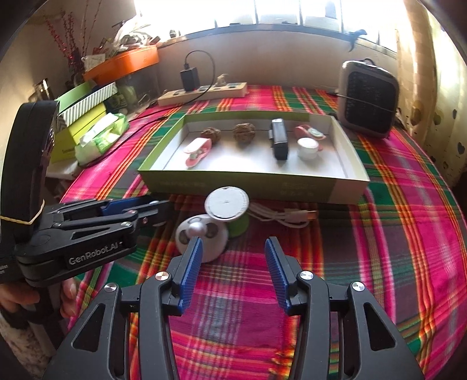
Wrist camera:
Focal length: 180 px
Filling the blank in 'the pink clip at pixel (200, 147) is to the ___ of the small heater at pixel (368, 90)', which word makes it true, right or left?
=> Left
Suppose a straight sweep across the picture passes the pink clip at pixel (200, 147) and then the small heater at pixel (368, 90). Does it end on the right or left side?
=> Right
